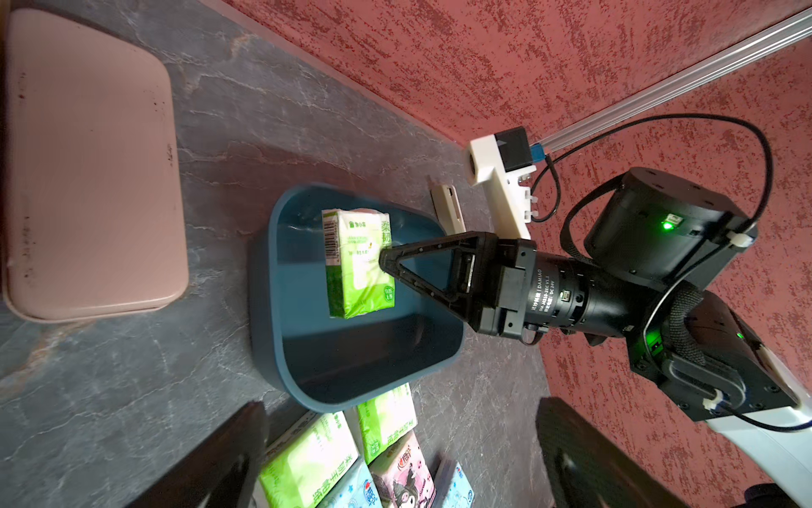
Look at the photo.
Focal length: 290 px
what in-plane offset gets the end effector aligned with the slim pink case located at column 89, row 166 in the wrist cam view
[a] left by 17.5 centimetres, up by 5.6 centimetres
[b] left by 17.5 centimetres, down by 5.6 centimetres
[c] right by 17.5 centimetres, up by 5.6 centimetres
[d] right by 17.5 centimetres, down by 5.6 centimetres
[a] left by 17.5 centimetres, up by 5.6 centimetres
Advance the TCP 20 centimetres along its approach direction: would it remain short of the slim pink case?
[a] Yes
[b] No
[b] No
